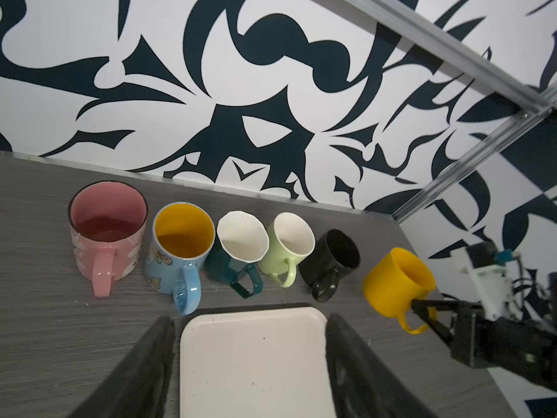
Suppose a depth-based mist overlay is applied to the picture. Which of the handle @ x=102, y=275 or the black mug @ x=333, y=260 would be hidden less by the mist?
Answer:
The handle.
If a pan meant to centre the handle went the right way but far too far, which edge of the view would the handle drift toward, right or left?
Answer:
Right.
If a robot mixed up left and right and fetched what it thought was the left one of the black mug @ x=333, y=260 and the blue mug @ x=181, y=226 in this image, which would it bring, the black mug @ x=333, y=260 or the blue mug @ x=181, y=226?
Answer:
The black mug.
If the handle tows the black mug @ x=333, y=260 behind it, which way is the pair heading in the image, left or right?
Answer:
Left.
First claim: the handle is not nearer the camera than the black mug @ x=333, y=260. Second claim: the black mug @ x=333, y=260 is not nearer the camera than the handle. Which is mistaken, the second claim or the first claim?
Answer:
The first claim.
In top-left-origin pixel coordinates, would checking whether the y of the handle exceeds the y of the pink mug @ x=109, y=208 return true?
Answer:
Yes.
